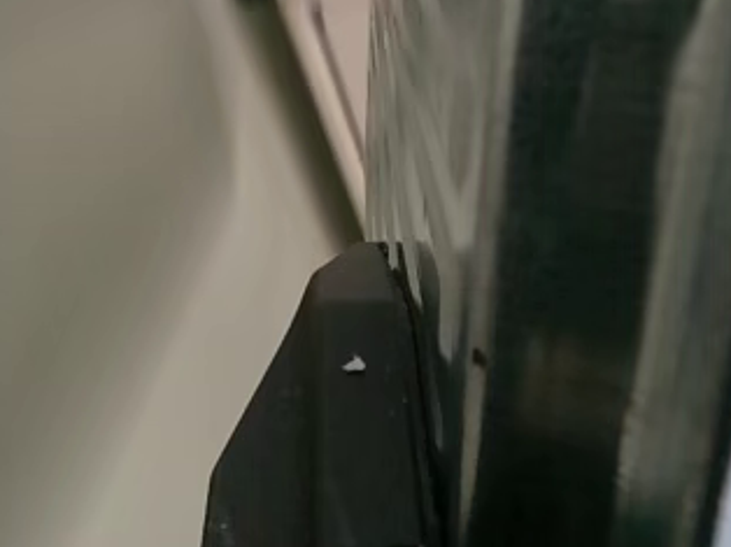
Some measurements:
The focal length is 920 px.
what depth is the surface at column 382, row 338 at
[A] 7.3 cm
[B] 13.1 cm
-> A
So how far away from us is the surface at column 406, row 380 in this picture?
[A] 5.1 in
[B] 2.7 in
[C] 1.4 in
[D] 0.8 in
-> B
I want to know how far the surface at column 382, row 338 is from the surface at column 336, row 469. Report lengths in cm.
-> 1.3 cm
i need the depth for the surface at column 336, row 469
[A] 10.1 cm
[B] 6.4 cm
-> B
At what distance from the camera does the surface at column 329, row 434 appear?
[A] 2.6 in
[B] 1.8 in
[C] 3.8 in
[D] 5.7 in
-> A
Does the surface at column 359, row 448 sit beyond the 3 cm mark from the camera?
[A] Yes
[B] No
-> A
